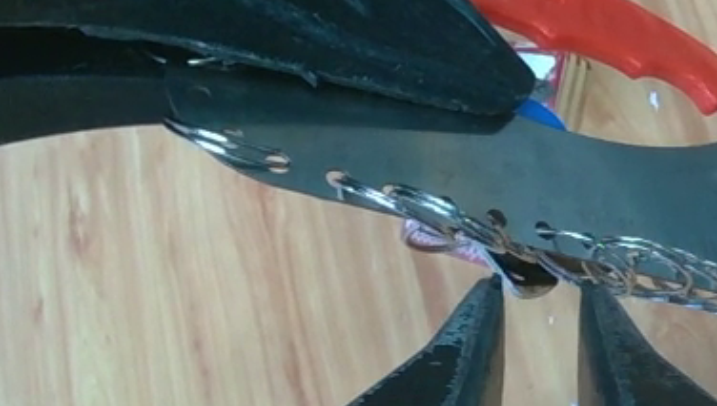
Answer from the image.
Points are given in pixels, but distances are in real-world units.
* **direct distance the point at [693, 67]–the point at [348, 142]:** 99 millimetres.
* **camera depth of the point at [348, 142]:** 152 millimetres.
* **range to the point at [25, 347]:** 645 millimetres.
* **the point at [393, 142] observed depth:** 154 millimetres.
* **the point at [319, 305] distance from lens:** 427 millimetres.
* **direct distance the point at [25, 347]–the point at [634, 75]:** 555 millimetres.
